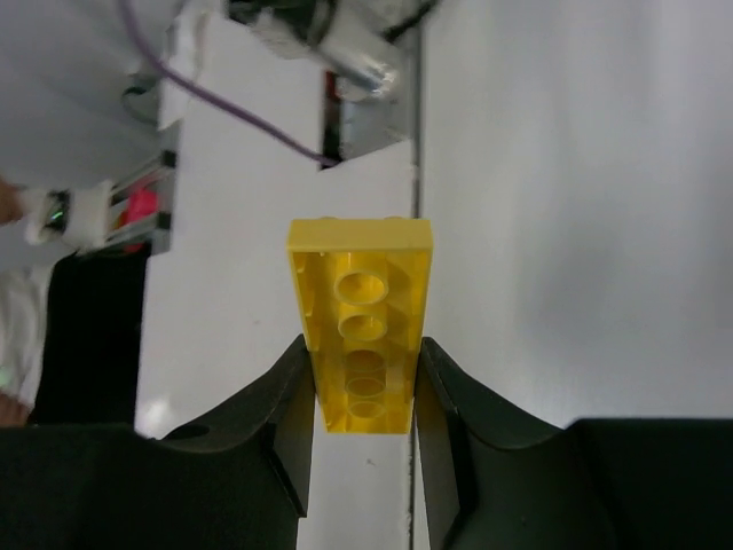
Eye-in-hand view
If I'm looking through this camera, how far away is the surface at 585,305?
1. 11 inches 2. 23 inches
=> 1.
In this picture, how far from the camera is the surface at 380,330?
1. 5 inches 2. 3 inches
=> 1.
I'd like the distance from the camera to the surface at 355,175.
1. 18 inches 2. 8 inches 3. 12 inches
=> 1.
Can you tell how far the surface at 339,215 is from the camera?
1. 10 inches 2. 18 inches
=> 2.
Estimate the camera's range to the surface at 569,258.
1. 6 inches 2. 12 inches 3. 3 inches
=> 2.
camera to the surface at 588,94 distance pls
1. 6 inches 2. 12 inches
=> 2.
